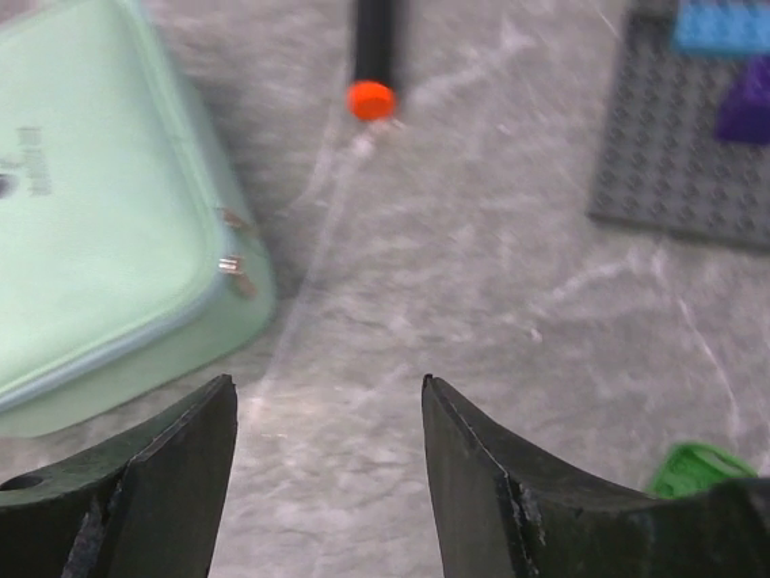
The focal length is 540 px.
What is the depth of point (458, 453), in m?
0.099
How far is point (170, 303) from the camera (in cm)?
28.0
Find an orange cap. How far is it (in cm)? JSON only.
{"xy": [370, 98], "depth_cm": 37.4}
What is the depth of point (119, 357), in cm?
29.4
